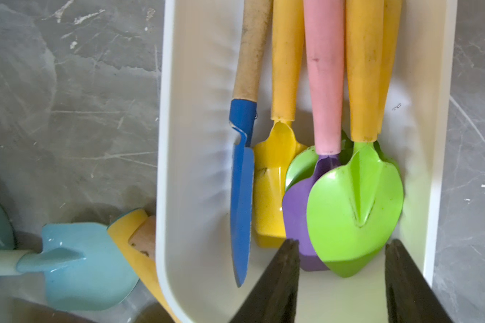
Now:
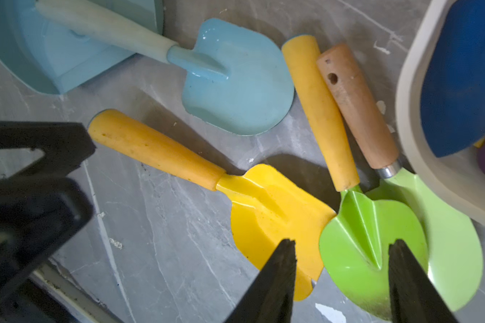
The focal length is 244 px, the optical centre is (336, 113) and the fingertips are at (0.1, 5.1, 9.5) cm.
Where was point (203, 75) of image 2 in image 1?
[60, 267]
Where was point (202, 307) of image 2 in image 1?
out of view
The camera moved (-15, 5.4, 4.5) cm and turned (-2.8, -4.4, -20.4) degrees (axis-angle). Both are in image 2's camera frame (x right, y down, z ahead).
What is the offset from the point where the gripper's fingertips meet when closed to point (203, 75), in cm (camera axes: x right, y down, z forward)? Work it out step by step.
In image 1: (60, 267)
Lens distortion: small
Corrected for the turn = (60, 267) rotated by (2.8, 4.4, 20.4) degrees = (74, 148)
Shift in x = 74 - 203 = -129 px
Pixels from centre = 74 - 336 = -262 px
Depth = (focal length · move right - pixels from centre · move ahead) / shift = (244 · (-15) - (-262) · 4.5) / (-129) = (-3660 - (-1179)) / (-129) = -2481 / (-129) = 19.2 cm
Right of the camera ≈ -10.5 cm
Down from the camera ≈ -2.8 cm
From the fingertips = (right, down, depth) - fingertips = (-10.5, -2.8, 19.2) - (0.1, 5.1, 9.5) = (-10.6, -7.9, 9.7) cm
Would the fingertips close on that exact spot? no
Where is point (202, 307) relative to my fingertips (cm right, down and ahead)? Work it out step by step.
In image 1: out of view, so can't triangulate
Depth ≈ 21.4 cm
Right of the camera ≈ -11.8 cm
Down from the camera ≈ 15.9 cm
From the fingertips = (right, down, depth) - fingertips = (-11.8, 15.9, 21.4) - (0.1, 5.1, 9.5) = (-11.9, 10.8, 11.9) cm
Would the fingertips close on that exact spot? no
